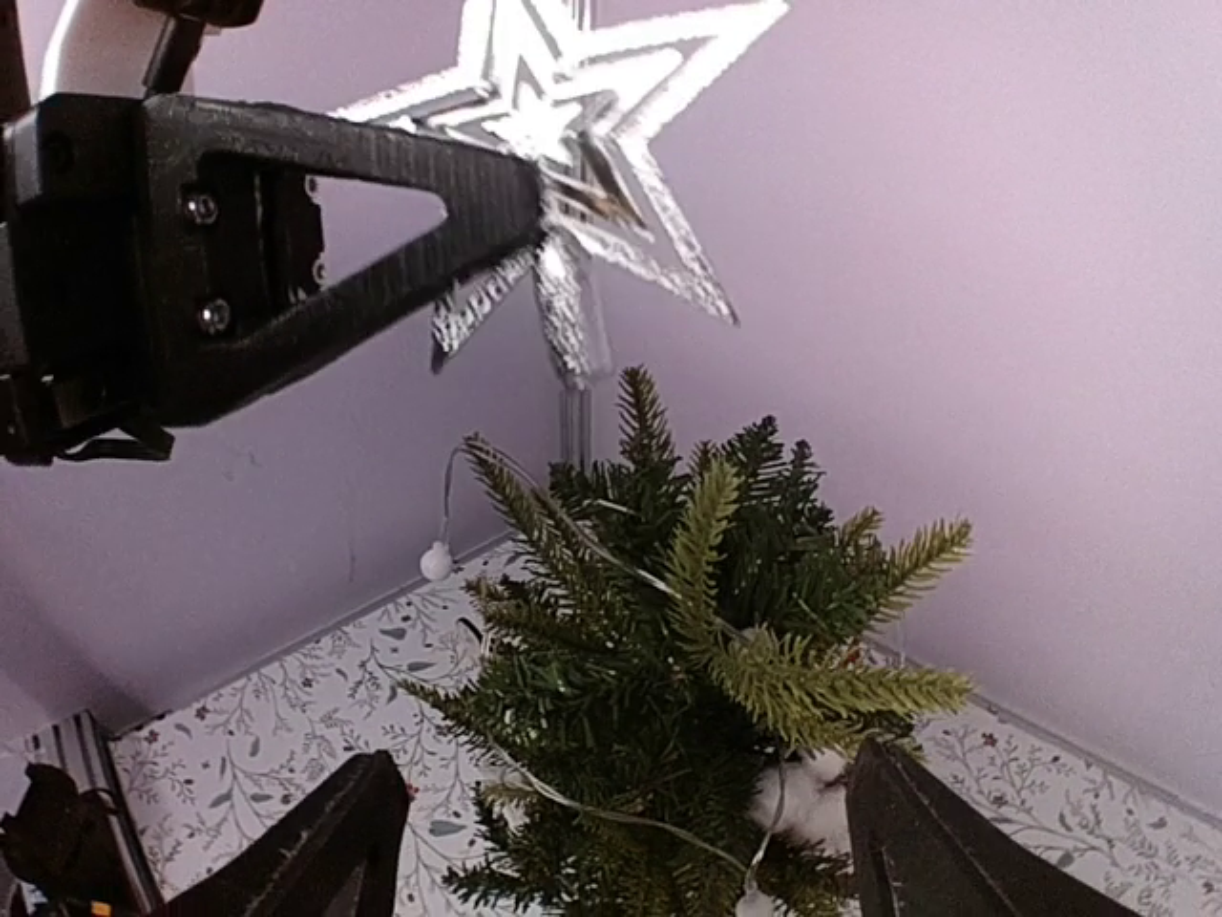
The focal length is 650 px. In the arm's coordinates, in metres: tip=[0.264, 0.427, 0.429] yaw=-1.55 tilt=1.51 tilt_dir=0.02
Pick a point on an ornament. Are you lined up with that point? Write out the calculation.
Ornament: at (548, 90)
Where the gripper would land, going straight down: below the picture
Gap right in the picture ~ -0.011 m
Gap up in the picture ~ 0.061 m
Picture right, in the arm's axes = (cos(yaw), sin(yaw)) = (cos(-1.55), sin(-1.55)) = (0.021, -1.000)
Picture up, in the arm's axes = (-sin(yaw), cos(yaw)) = (1.000, 0.021)
Move = gap right * picture right + gap up * picture up = -0.011 * (0.021, -1.000) + 0.061 * (1.000, 0.021) = (0.061, 0.012) m
Goal = tip + move = (0.264, 0.427) + (0.061, 0.012) = (0.325, 0.439) m
Length of the move = sqrt(0.061**2 + 0.012**2) = 0.062 m
Lined up (within 0.02 m)? 0.062 >= 0.02, so no
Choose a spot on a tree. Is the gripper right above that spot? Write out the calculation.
Tree: at (646, 679)
Where the gripper would land, going straight down: below the picture
Gap right in the picture ~ 0.010 m
Gap up in the picture ~ 0.105 m
Picture right, in the arm's axes = (cos(yaw), sin(yaw)) = (cos(-1.55), sin(-1.55)) = (0.021, -1.000)
Picture up, in the arm's axes = (-sin(yaw), cos(yaw)) = (1.000, 0.021)
Move = gap right * picture right + gap up * picture up = 0.010 * (0.021, -1.000) + 0.105 * (1.000, 0.021) = (0.105, -0.008) m
Goal = tip + move = (0.264, 0.427) + (0.105, -0.008) = (0.369, 0.419) m
Length of the move = sqrt(0.105**2 + (-0.008)**2) = 0.105 m
Lined up (within 0.02 m)? 0.105 >= 0.02, so no
